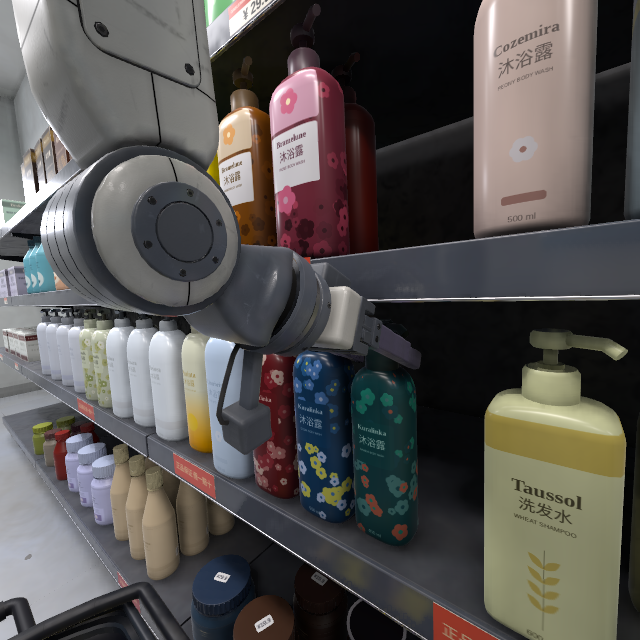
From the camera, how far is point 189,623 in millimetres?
670

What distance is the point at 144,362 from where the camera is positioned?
62.0 centimetres

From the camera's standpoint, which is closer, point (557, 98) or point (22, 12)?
point (22, 12)

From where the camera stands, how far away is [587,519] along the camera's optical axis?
19.9 cm

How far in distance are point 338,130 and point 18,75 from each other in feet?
12.024

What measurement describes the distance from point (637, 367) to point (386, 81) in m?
0.567

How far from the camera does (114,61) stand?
0.110m

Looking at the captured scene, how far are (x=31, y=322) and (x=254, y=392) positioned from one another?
3781 mm

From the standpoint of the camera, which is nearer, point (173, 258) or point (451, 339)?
point (173, 258)

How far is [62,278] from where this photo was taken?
138mm

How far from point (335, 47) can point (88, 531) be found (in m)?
1.331

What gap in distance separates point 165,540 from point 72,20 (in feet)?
3.181

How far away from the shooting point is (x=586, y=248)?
181 mm

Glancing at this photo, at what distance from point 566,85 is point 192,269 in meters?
0.241

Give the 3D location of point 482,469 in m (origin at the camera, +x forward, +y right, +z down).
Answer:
(0.444, 0.228, 0.210)

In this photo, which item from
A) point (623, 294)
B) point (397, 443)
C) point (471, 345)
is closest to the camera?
point (623, 294)

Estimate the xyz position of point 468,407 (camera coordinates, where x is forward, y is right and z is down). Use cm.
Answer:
(63.7, 29.9, 17.6)

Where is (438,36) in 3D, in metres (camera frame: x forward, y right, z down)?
(0.376, 0.141, -0.338)

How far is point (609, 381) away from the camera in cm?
50.0

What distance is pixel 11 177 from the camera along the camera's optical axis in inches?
109.92

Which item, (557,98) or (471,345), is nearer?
(557,98)

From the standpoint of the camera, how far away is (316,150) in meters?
0.306

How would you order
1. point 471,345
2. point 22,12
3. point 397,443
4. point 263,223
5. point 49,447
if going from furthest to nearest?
point 49,447
point 471,345
point 263,223
point 397,443
point 22,12
